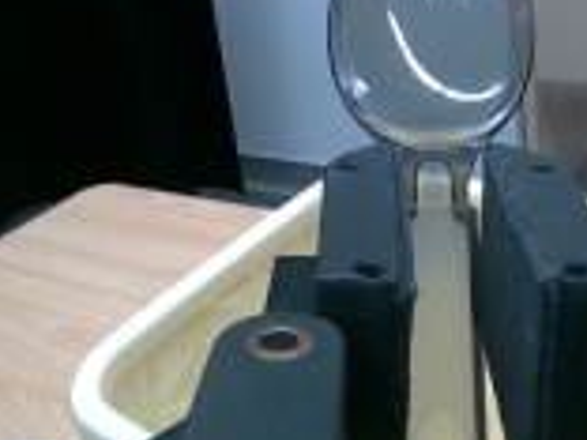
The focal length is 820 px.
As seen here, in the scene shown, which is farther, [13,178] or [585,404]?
[13,178]

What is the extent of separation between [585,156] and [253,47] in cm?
85.2

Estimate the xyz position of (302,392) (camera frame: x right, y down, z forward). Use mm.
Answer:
(1, 13, 65)

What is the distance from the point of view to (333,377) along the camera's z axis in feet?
0.220

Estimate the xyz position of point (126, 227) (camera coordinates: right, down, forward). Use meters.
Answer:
(-0.134, 0.005, 0.683)

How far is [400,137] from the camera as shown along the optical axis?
0.108m

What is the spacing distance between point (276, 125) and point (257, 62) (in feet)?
0.554

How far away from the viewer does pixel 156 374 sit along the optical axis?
0.273m

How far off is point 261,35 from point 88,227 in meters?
1.342

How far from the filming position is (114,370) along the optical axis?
0.256m

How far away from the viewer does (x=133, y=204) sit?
2.364 ft

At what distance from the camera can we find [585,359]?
7.5 cm

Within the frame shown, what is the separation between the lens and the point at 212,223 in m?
0.659

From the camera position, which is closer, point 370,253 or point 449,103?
point 370,253

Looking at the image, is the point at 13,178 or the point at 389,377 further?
the point at 13,178

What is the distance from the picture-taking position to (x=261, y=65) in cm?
200.1

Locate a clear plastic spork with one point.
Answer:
(430,58)

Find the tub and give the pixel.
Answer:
(197, 362)

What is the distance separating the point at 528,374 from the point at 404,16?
0.059 m
